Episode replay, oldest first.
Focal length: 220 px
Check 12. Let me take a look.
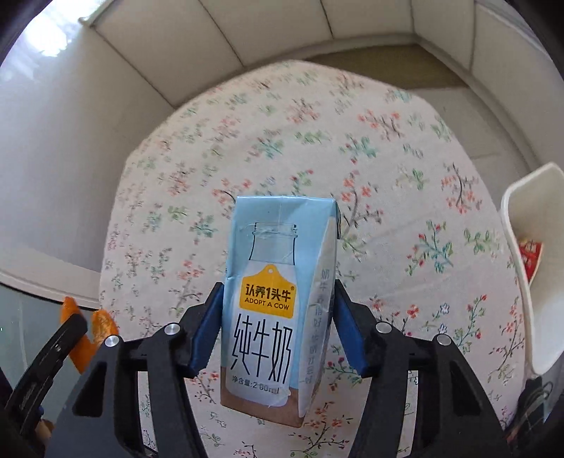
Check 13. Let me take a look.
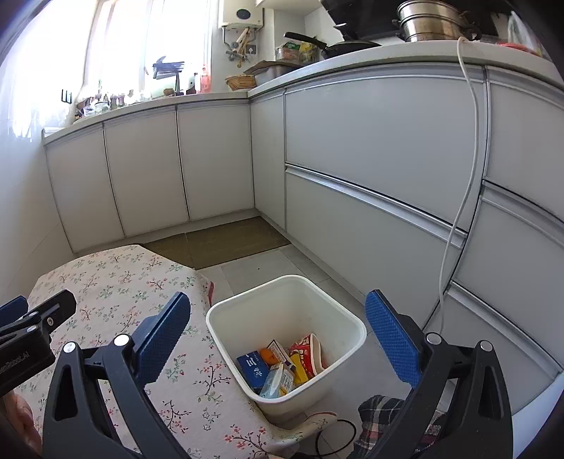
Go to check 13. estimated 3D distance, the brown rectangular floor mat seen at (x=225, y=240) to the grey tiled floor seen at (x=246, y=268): 27.6 cm
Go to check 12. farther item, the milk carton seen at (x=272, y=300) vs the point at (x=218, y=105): the point at (x=218, y=105)
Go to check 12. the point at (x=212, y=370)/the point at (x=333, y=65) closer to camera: the point at (x=212, y=370)
